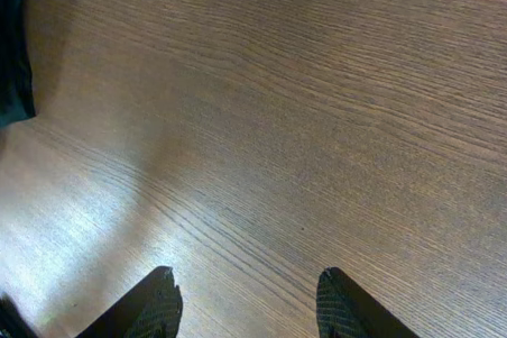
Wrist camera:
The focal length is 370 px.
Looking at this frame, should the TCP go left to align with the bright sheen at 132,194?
Yes
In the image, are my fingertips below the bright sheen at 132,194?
Yes
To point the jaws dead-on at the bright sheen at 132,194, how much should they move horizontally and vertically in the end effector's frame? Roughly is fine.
134 mm left / 150 mm down
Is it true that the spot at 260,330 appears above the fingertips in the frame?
No
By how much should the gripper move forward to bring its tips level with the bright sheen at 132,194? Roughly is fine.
294 mm
